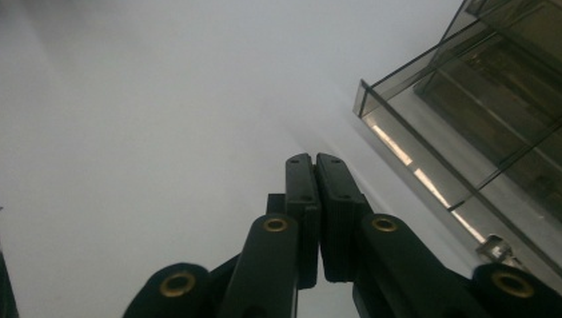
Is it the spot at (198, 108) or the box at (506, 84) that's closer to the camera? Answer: the box at (506, 84)
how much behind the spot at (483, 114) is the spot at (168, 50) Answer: 6.2 cm
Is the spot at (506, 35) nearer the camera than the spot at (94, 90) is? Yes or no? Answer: yes
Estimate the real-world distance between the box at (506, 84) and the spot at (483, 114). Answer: 2.4 cm
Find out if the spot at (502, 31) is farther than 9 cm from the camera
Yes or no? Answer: yes
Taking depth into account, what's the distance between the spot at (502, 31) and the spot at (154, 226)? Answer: 22.8 cm
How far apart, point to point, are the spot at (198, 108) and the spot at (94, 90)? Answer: 8.7 cm
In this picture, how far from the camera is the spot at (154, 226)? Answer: 17.7 cm
